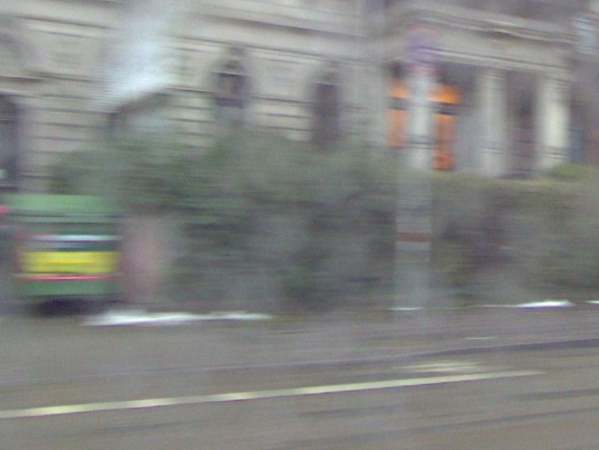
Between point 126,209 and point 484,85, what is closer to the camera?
point 126,209

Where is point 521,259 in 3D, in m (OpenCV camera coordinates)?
(3.55, 0.52, 13.57)

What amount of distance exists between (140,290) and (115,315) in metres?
0.47

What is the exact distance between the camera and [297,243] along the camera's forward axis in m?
11.8

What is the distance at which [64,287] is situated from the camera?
1174 cm

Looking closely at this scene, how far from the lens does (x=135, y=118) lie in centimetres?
1078

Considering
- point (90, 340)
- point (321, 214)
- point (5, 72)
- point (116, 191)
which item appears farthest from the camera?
point (5, 72)

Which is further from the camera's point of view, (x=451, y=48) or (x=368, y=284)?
(x=451, y=48)

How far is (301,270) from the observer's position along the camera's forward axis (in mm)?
11569

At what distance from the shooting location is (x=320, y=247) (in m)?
11.9

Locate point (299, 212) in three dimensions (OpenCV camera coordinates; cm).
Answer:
(1, -17, 1182)

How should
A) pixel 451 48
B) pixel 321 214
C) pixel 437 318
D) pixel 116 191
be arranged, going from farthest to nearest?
pixel 451 48 > pixel 321 214 > pixel 116 191 > pixel 437 318

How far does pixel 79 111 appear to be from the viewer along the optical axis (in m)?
16.5

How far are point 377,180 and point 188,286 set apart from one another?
3.05 metres

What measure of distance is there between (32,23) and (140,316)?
7.52m

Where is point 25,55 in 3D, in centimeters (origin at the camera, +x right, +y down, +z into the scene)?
(-489, -291, 1596)

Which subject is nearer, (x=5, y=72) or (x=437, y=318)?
(x=437, y=318)

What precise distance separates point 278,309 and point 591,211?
5.75m

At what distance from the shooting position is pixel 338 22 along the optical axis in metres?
18.7

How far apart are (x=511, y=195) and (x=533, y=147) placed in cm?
607

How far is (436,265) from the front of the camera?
1285 cm

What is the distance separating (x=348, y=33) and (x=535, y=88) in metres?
4.31

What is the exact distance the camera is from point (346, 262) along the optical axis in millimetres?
12237
